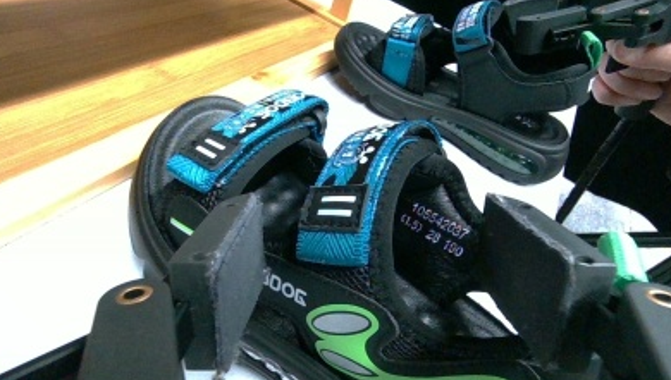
Q1. Need depth of the point at (66, 315) from the camera. Report lengths in cm. A rough figure will do.
A1. around 13 centimetres

Q2. Estimate the camera's range to the point at (529, 257). Report lengths in cm. A rough figure will do.
A2. around 8 centimetres

Q3. What's farther from the viewpoint: the point at (382, 21) or the point at (4, 260)?
A3. the point at (382, 21)

Q4. Can you tell how far the point at (408, 95) is from the camera? Report lengths in cm. A rough figure will do.
A4. around 27 centimetres

